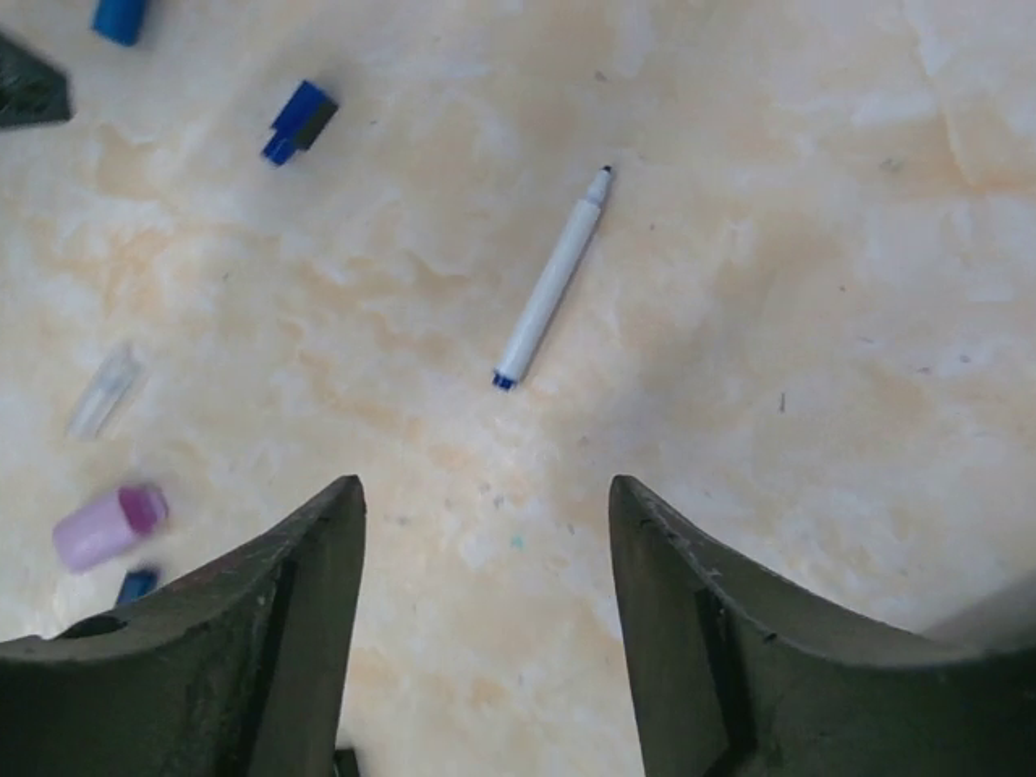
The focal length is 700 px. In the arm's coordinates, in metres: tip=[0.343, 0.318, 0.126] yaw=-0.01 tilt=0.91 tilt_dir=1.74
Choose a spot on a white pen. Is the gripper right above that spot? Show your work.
White pen: pixel (551, 284)
Where the gripper would land: (559, 457)
Error right in the picture ~ -0.003 m
Error up in the picture ~ 0.061 m
Picture right, in the arm's axes = (cos(yaw), sin(yaw)) = (cos(-0.01), sin(-0.01)) = (1.000, -0.010)
Picture up, in the arm's axes = (-sin(yaw), cos(yaw)) = (0.010, 1.000)
Move = error right * picture right + error up * picture up = -0.003 * (1.000, -0.010) + 0.061 * (0.010, 1.000) = (-0.002, 0.061) m
Goal = tip + move = (0.343, 0.318) + (-0.002, 0.061) = (0.341, 0.379) m
Length of the move = sqrt((-0.002)**2 + 0.061**2) = 0.061 m
Lined up (within 0.02 m)? 0.061 >= 0.02, so no
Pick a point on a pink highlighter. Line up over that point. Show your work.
Pink highlighter: pixel (104, 530)
Where the gripper would land: (559, 457)
Error right in the picture ~ -0.183 m
Error up in the picture ~ -0.033 m
Picture right, in the arm's axes = (cos(yaw), sin(yaw)) = (cos(-0.01), sin(-0.01)) = (1.000, -0.010)
Picture up, in the arm's axes = (-sin(yaw), cos(yaw)) = (0.010, 1.000)
Move = error right * picture right + error up * picture up = -0.183 * (1.000, -0.010) + (-0.033) * (0.010, 1.000) = (-0.183, -0.031) m
Goal = tip + move = (0.343, 0.318) + (-0.183, -0.031) = (0.160, 0.287) m
Length of the move = sqrt((-0.183)**2 + (-0.031)**2) = 0.186 m
Lined up before the move (within 0.02 m)? 0.186 >= 0.02, so no
